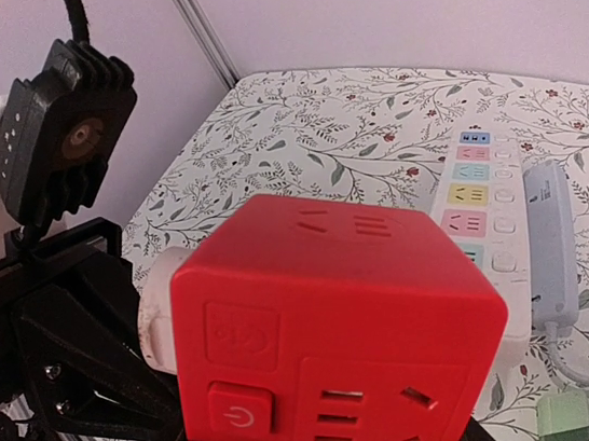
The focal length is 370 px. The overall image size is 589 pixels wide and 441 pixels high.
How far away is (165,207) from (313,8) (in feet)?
1.368

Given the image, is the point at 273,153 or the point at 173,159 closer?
the point at 273,153

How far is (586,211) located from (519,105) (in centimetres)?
19.2

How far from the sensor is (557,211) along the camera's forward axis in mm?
278

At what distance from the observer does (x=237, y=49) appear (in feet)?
2.347

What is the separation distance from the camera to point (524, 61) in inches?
17.40

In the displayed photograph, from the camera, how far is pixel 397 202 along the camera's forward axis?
0.412m

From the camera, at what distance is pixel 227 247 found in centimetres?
6.4

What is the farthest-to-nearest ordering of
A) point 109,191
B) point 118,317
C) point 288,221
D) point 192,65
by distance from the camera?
1. point 192,65
2. point 109,191
3. point 118,317
4. point 288,221

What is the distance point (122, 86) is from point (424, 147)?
1.368ft

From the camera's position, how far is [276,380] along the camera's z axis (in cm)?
5.9

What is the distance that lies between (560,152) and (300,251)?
0.441 metres

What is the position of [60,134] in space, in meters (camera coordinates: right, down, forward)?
(-0.063, -0.023, 0.083)

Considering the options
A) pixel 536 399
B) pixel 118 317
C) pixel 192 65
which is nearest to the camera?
pixel 118 317

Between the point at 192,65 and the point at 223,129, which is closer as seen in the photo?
the point at 223,129

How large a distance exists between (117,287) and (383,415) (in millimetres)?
109

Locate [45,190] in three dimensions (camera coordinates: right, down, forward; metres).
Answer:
(-0.074, -0.009, 0.092)

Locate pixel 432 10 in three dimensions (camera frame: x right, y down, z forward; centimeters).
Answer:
(20.0, -31.3, 45.8)

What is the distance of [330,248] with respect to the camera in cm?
6.7

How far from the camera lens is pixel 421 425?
5.9cm

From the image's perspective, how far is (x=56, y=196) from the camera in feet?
0.323

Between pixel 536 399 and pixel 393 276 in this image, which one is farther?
pixel 536 399

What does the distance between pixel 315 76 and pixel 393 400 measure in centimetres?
66.2
